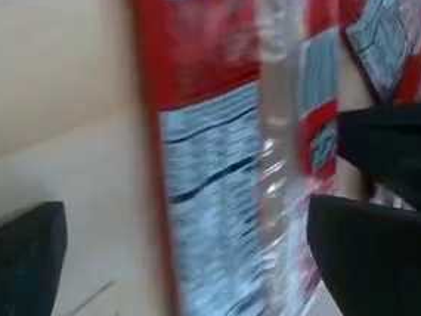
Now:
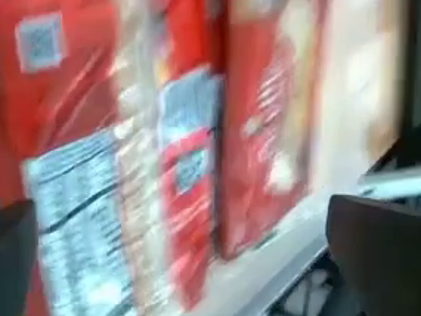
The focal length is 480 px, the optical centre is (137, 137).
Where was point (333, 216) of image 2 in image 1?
on the gripper
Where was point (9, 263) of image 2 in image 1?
on the gripper
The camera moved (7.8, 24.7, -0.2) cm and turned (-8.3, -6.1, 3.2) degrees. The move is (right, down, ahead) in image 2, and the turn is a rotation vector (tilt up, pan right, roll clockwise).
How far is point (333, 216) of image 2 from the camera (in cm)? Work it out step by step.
In image 1: it moves with the camera, so can't triangulate
Depth ≈ 10.7 cm
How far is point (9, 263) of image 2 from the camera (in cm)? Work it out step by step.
In image 1: it moves with the camera, so can't triangulate
Depth ≈ 9.0 cm
